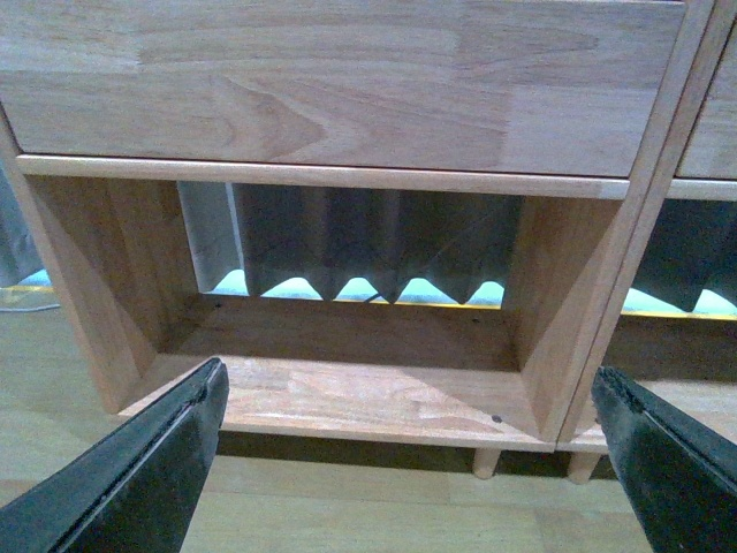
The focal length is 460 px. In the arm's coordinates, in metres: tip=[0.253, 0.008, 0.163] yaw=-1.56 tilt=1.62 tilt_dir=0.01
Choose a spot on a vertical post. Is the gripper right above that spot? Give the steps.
Vertical post: pixel (645, 230)
Where the gripper would land: below the image
Error right in the image ≈ 0.245 m
Error up in the image ≈ 0.305 m
Image right, in the arm's axes = (cos(yaw), sin(yaw)) = (cos(-1.56), sin(-1.56)) = (0.011, -1.000)
Image up, in the arm's axes = (-sin(yaw), cos(yaw)) = (1.000, 0.011)
Move = error right × image right + error up × image up = 0.245 × (0.011, -1.000) + 0.305 × (1.000, 0.011) = (0.308, -0.242) m
New position = tip + move = (0.253, 0.008) + (0.308, -0.242) = (0.561, -0.234) m
Length of the move = √(0.308² + (-0.242)²) = 0.392 m
Lined up (within 0.02 m)? 0.392 ≥ 0.02, so no
